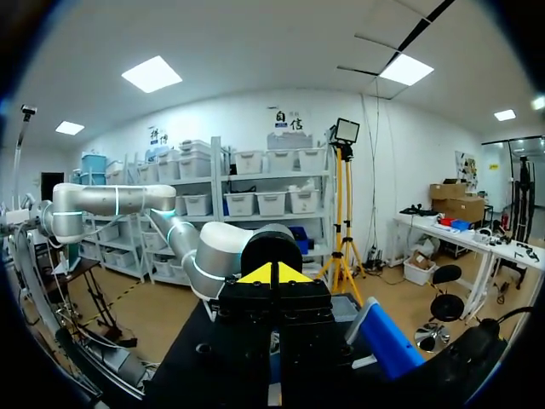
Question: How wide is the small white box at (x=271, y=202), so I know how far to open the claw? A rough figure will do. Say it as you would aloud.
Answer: twenty-five centimetres

